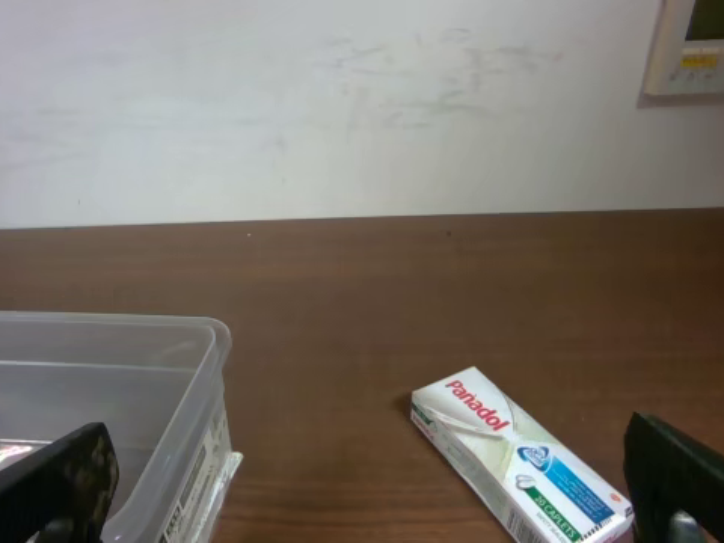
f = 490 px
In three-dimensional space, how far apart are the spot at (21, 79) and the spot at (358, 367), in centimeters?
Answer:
50.9 centimeters
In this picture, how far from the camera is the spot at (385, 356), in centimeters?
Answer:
38.6 centimeters
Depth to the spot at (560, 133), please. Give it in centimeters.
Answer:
57.8 centimeters
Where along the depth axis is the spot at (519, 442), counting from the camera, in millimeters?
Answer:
269 millimeters
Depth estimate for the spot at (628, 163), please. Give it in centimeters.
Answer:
59.9 centimeters
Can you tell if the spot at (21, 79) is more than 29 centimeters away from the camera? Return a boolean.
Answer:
True
